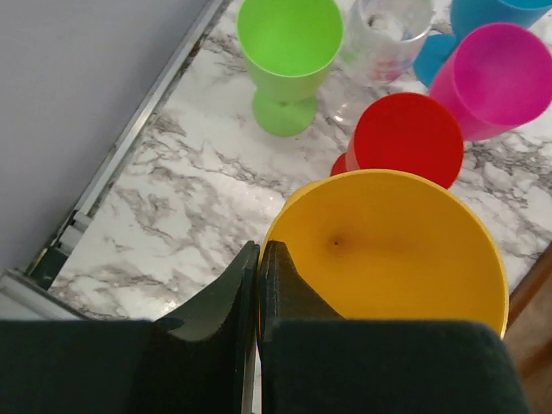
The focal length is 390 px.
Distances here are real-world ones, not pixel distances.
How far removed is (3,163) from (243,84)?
0.256m

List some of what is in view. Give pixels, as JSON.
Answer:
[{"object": "yellow plastic wine glass", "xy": [390, 246]}]

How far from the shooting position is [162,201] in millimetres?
446

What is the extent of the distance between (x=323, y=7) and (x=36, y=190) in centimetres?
32.7

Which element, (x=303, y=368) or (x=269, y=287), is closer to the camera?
(x=303, y=368)

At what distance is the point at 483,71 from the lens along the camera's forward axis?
13.77 inches

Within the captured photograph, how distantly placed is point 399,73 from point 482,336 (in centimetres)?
33.1

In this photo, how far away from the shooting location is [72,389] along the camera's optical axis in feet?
0.100

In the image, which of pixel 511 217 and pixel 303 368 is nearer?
pixel 303 368

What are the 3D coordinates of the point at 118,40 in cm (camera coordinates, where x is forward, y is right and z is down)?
(38.8, -15.7, -16.6)

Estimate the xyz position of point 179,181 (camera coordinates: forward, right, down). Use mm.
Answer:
(448, -110, -29)

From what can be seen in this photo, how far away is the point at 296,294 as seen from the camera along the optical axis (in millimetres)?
92

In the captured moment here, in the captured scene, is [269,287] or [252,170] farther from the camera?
[252,170]

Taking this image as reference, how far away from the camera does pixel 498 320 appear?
0.406 ft

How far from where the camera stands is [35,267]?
45.5 cm

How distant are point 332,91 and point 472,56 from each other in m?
0.163

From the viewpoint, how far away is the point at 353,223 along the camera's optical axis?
0.555ft

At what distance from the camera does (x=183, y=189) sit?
17.62 inches
